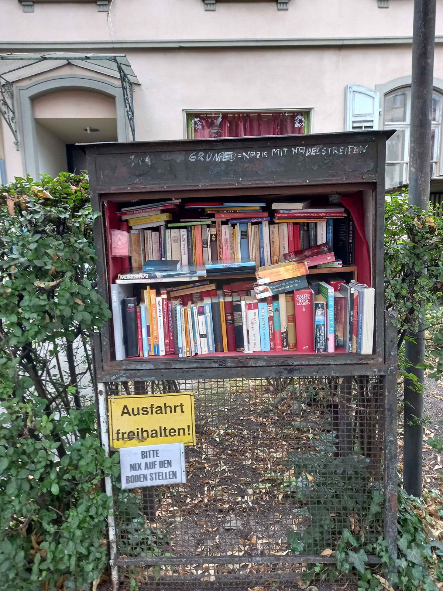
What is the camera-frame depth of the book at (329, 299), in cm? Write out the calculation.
Opposite edges: (324, 281), (334, 351)
True size across the line of sight: about 38.9 cm
Size in pixels = sqrt((334 - 324)^2 + (351 - 281)^2) = 71 px
Focal length: about 370 px
Depth = focal length * true size / size in pixels = 370 * 38.9 / 71 = 202.7 cm
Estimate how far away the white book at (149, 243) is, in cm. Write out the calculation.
Opposite edges: (148, 230), (149, 260)
True size across the line of sight: about 18.5 cm
Size in pixels = sqrt((149 - 148)^2 + (260 - 230)^2) = 30 px
Depth = focal length * true size / size in pixels = 370 * 18.5 / 30 = 228.2 cm
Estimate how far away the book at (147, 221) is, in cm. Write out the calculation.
Opposite edges: (128, 224), (172, 217)
True size across the line of sight: about 26.4 cm
Size in pixels = sqrt((172 - 128)^2 + (224 - 217)^2) = 45 px
Depth = focal length * true size / size in pixels = 370 * 26.4 / 45 = 217.1 cm
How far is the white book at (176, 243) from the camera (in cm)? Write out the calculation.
Opposite edges: (174, 228), (176, 260)
True size across the line of sight: about 19.3 cm
Size in pixels = sqrt((176 - 174)^2 + (260 - 228)^2) = 32 px
Depth = focal length * true size / size in pixels = 370 * 19.3 / 32 = 223.2 cm
